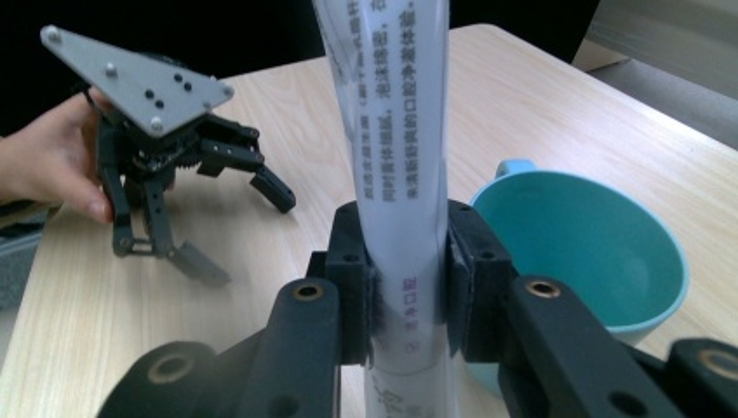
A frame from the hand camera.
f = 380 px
Behind the packet located at (401,175), at a greater camera distance, sits the mug located at (585,253), by 0.126 metres.
Behind point (554,195), at a greater camera distance, sits point (343,164), by 0.172 metres.
Behind point (554,192), at a greater camera distance, sits point (705,246), by 0.083 metres.
Behind point (401,274), at a greater camera distance, sits point (684,309), by 0.159 metres.
In this image, the depth of point (75,345) is roughly 0.244 metres.
Between point (554,195) and the mug located at (585,253), the distance is 0.036 metres.
